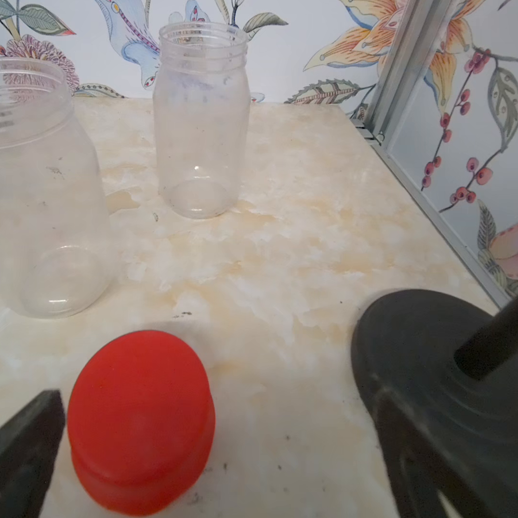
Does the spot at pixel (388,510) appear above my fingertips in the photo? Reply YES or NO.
NO.
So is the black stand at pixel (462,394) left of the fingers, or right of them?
right
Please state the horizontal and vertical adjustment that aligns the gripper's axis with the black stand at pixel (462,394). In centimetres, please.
13.2 to the right, 6.6 down
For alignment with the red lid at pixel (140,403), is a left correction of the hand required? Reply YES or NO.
YES.
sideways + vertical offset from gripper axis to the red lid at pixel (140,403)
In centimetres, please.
3.7 to the left, 4.6 down
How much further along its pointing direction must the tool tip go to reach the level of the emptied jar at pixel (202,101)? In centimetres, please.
16.3
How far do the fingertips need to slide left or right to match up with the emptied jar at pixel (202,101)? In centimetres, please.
1.3 to the left
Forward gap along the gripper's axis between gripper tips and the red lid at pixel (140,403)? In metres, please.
0.038
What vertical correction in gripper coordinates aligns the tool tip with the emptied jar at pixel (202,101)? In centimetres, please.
6.3 up
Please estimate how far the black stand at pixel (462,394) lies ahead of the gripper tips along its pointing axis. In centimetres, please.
5.8
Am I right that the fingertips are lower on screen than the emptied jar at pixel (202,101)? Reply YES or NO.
YES.
